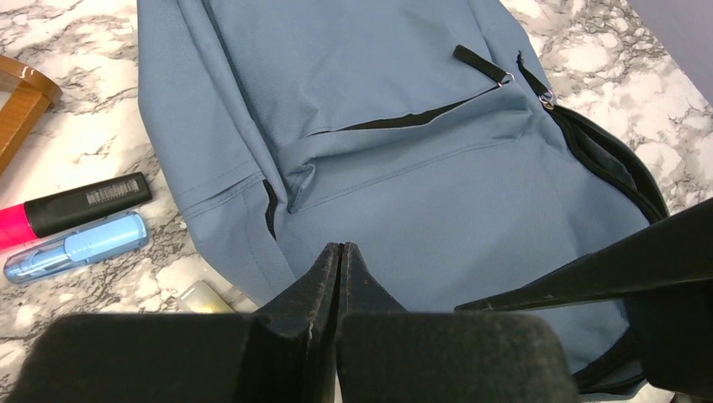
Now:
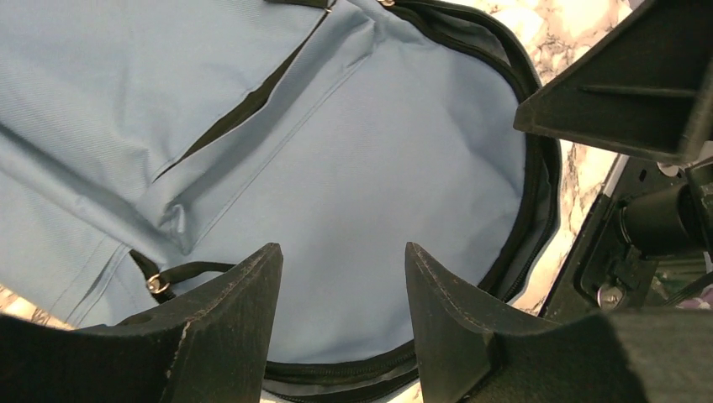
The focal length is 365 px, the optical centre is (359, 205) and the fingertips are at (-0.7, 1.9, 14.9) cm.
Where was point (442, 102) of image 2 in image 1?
[565, 208]
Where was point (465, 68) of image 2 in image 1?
[598, 189]
